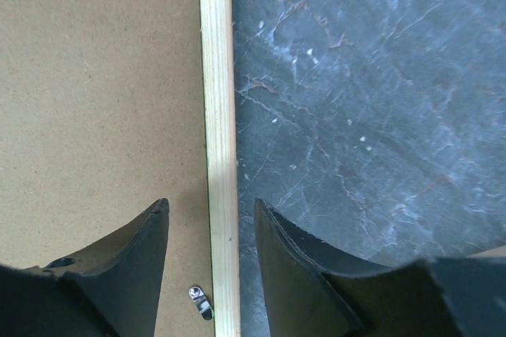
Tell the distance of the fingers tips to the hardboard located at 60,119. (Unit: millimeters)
approximately 92 mm

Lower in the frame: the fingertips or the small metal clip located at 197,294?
the small metal clip located at 197,294

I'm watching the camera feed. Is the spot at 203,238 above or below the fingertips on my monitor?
below

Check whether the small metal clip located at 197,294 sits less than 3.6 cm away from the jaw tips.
no

